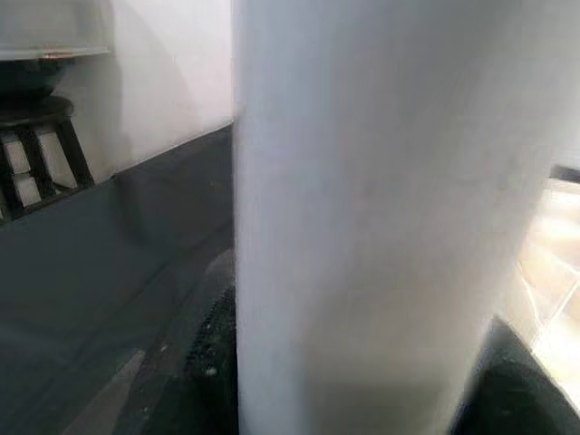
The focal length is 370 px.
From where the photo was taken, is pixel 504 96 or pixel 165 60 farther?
pixel 165 60

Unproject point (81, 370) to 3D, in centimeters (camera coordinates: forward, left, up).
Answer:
(20.3, 11.7, -8.8)

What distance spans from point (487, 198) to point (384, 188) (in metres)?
0.014

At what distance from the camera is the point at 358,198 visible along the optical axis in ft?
0.168

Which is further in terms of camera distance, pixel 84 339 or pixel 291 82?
pixel 84 339

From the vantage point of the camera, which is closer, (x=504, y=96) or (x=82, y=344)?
(x=504, y=96)

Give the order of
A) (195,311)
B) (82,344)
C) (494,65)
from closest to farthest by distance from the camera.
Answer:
(494,65) → (195,311) → (82,344)

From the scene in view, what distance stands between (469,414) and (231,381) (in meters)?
0.042

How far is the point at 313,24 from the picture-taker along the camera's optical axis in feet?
0.152

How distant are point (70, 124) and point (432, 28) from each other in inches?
38.18

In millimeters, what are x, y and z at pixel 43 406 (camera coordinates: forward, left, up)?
(185, 125, -98)

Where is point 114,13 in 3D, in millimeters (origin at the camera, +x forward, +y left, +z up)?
(789, 381, 434)

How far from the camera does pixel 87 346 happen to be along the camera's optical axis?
215 mm

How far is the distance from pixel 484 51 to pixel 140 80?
2.944 feet

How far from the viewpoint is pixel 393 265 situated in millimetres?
54

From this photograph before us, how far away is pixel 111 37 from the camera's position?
803 mm

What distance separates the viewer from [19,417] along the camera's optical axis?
180 mm

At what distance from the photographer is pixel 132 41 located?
0.800m

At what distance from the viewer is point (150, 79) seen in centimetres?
81.4

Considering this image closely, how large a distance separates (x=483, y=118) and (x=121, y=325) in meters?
0.241

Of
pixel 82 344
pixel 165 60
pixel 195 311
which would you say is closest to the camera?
pixel 195 311

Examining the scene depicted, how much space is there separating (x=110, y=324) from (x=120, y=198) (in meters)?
0.159

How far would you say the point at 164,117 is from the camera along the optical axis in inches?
32.39
